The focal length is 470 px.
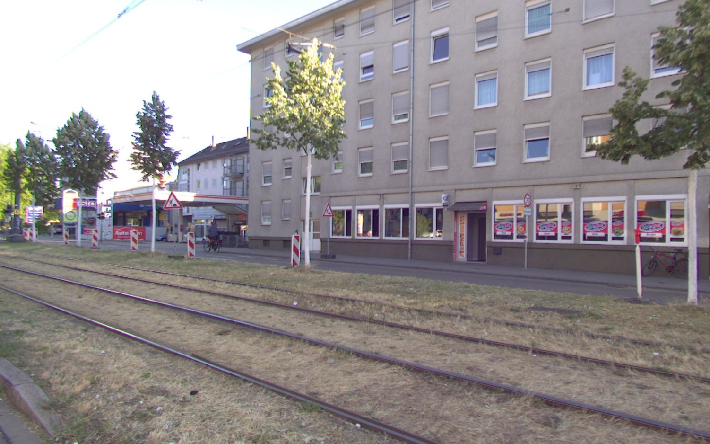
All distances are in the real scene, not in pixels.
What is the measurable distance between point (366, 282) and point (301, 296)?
2272mm

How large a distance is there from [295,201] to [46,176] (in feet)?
62.6

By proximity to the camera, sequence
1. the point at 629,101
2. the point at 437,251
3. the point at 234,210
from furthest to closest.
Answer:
the point at 234,210
the point at 437,251
the point at 629,101

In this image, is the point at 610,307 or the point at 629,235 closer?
the point at 610,307

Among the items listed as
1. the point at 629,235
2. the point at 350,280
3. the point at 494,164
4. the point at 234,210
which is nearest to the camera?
the point at 350,280

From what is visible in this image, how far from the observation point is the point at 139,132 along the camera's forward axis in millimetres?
22144

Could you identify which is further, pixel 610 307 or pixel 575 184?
pixel 575 184

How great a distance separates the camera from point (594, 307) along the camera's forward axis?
7782 mm

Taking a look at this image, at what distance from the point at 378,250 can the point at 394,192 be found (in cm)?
326

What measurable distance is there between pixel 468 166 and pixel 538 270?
21.5 feet

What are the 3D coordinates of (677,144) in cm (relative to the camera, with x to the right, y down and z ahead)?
(612, -144, 867)

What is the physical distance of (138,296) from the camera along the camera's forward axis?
965cm

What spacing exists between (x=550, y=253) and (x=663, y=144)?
11.8m

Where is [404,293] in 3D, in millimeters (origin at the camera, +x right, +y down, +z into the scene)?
(1055, 1454, 9884)

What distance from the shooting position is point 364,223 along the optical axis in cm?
3156

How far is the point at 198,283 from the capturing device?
1192cm

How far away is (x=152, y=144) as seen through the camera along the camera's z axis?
22417 mm

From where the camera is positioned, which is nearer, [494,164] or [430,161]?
[494,164]

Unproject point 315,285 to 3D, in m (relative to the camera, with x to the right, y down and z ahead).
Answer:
(-0.95, 1.50, 11.58)

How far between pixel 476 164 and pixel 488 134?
1.47 m

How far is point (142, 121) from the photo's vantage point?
22.1 m

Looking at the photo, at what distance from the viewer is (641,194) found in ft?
57.5

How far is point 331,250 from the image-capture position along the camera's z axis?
95.1ft
